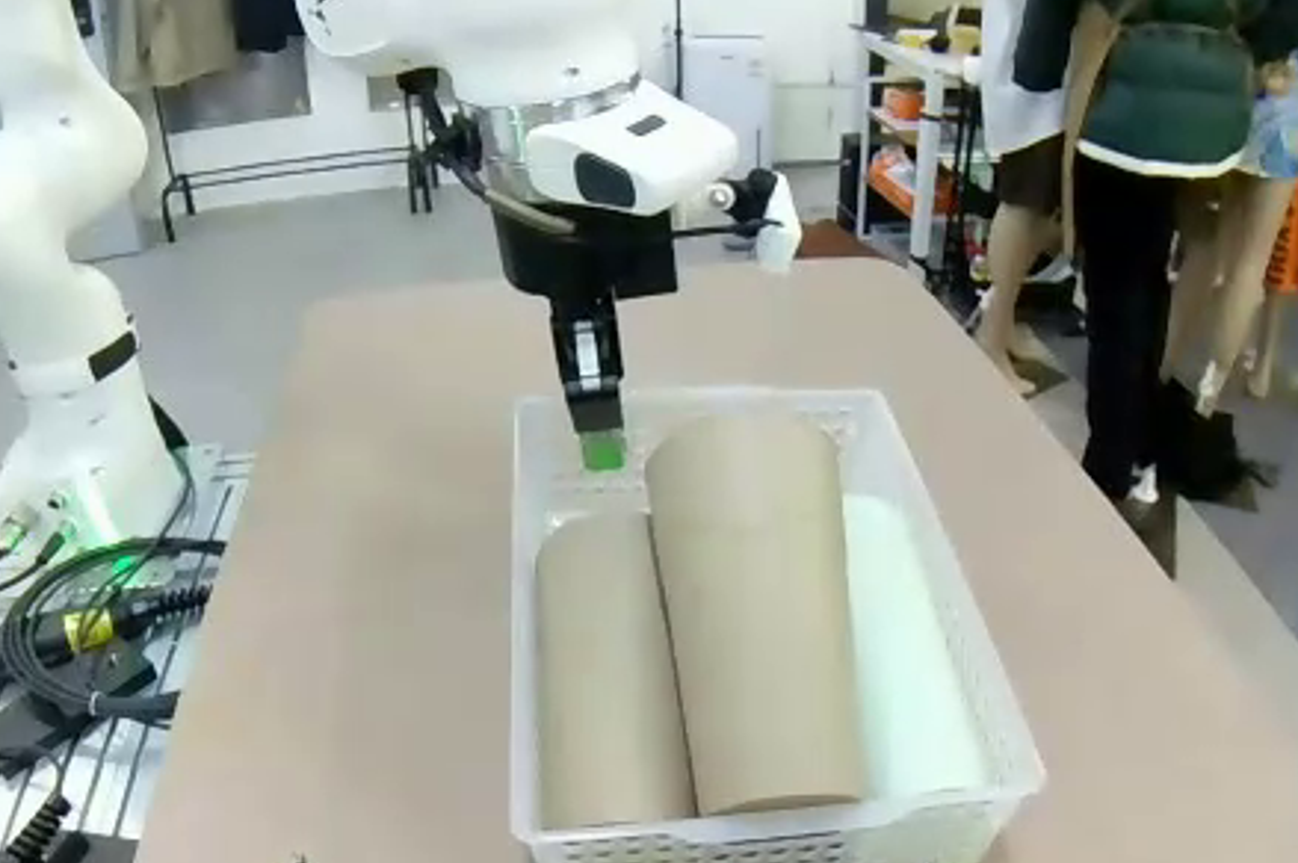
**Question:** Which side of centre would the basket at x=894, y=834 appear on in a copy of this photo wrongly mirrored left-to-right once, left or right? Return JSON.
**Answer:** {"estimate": "left"}

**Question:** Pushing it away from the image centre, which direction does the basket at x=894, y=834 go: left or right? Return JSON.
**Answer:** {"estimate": "right"}

